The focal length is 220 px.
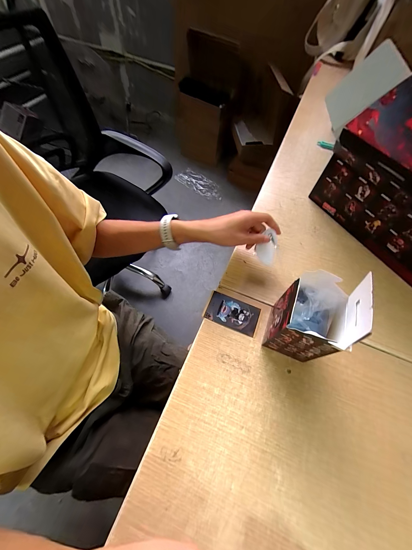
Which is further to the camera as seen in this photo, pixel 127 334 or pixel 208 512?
pixel 127 334

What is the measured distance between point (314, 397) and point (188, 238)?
33.9cm

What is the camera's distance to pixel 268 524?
28.2 centimetres

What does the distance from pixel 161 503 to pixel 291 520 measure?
17.0cm

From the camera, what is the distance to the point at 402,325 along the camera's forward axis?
41.1 centimetres

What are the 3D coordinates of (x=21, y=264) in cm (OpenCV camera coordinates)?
(-21.6, -1.2, 25.7)

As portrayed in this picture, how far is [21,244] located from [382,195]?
0.572 m

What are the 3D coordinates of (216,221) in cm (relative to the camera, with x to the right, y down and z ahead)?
(1.9, -9.4, 38.5)

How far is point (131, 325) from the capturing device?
1.754 feet

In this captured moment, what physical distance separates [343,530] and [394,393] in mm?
202

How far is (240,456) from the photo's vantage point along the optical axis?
0.313 m

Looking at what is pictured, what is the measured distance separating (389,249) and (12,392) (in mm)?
662

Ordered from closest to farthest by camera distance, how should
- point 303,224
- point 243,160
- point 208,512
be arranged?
point 208,512 → point 303,224 → point 243,160

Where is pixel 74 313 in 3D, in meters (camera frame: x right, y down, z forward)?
(-0.219, 0.064, 0.366)

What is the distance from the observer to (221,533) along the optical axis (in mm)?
276

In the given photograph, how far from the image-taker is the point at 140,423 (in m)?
0.473

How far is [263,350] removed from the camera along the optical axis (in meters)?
0.381

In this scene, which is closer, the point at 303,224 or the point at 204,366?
the point at 204,366

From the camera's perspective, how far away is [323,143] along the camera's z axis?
623 mm

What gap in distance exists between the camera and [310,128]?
0.674 meters

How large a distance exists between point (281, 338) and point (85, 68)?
68.03 inches

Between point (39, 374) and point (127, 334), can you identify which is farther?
point (127, 334)

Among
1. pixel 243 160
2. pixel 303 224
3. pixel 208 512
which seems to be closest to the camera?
pixel 208 512
